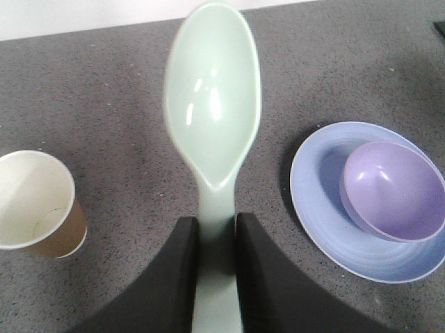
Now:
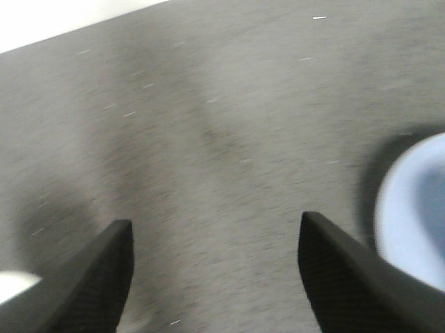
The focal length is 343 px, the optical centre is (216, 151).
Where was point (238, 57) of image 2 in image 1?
hidden
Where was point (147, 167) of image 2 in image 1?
[130, 128]
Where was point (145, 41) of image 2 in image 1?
[137, 44]
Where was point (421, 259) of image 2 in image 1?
[320, 203]
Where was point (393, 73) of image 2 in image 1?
[312, 87]
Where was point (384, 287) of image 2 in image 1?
on the gripper
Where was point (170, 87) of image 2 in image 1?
[153, 76]
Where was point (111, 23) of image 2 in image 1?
[112, 28]
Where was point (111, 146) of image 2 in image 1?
[103, 111]
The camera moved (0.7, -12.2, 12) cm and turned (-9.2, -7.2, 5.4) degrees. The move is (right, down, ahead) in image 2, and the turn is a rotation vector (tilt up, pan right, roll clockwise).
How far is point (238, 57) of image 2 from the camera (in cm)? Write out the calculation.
In image 1: hidden, so can't triangulate
Estimated depth ≈ 41.8 cm
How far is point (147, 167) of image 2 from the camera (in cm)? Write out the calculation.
In image 1: (130, 128)
Lens distortion: small
Corrected for the turn = (130, 128) rotated by (9.2, 7.2, -5.4) degrees = (169, 79)
Disparity in y = 79 - 167 = -88 px
Pixels from centre = 79 - 151 = -72 px
Depth = (focal length * move down - pixels from centre * move ahead) / disparity = (343 * (-12.2) - (-72) * 12) / (-88) = (-4184.6 - (-864)) / (-88) = -3320.6 / (-88) = 37.7 cm
